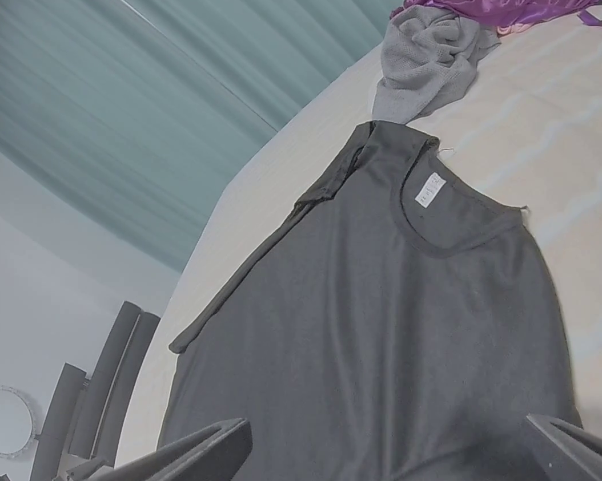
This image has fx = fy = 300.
(1) Along the viewing direction, how far away is point (159, 42)?
a. 238.2 centimetres
b. 146.9 centimetres
Solution: b
(2) From the camera, how far is point (564, 121)?
a. 17.8 centimetres
b. 32.8 centimetres
Solution: a
(3) Estimate the camera's range to point (436, 152).
a. 41.1 centimetres
b. 29.3 centimetres
c. 57.7 centimetres
d. 81.0 centimetres
Solution: b
(4) Using depth, how far is point (343, 251) from point (436, 152)?
a. 7.5 centimetres
b. 29.3 centimetres
c. 14.8 centimetres
Solution: c
(5) Give me the range from the camera to point (570, 457).
a. 4.0 centimetres
b. 6.5 centimetres
c. 2.5 centimetres
Solution: a
(6) Compute the depth of point (174, 236) in camera coordinates.
a. 76.4 centimetres
b. 244.6 centimetres
c. 42.7 centimetres
d. 136.7 centimetres
Solution: b
